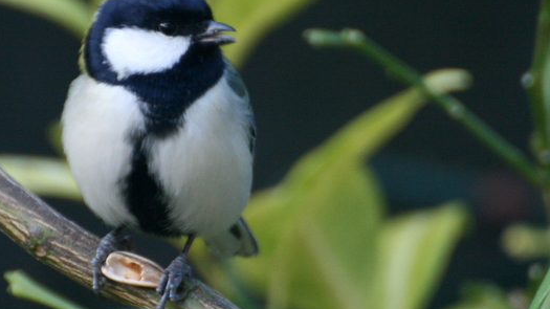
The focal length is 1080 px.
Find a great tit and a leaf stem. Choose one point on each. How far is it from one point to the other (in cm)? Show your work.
Great tit: pixel (162, 128), depth: about 31.2 cm
Leaf stem: pixel (438, 100), depth: about 28.0 cm
Difference in the image plane: about 7.3 cm
Depth difference = 31.2 - 28.0 = 3.2 cm
Total distance = sqrt(difference in the image plane^2 + depth difference^2) = sqrt(7.3^2 + 3.2^2) = 8.0 cm
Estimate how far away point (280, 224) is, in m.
0.32
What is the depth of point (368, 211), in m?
0.34
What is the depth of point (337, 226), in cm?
33.7
